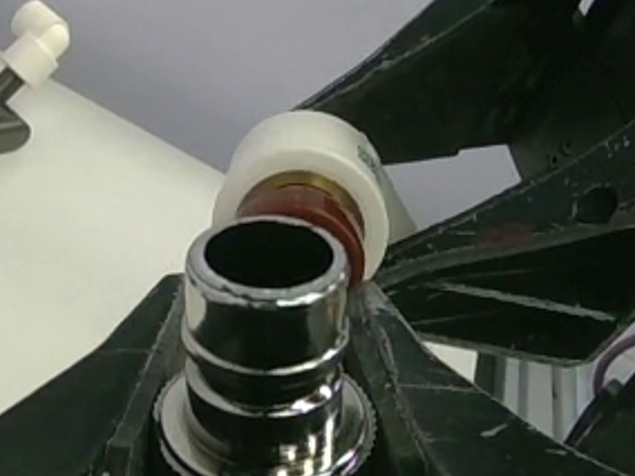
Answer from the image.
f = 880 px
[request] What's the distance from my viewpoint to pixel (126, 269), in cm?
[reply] 60.7 centimeters
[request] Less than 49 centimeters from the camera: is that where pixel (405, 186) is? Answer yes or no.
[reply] no
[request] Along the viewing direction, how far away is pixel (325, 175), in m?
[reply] 0.177 meters
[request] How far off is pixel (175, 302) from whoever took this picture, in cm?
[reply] 12.9 centimeters
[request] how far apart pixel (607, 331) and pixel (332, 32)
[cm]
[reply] 58.7 centimeters
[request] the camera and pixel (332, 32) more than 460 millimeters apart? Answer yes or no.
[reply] yes
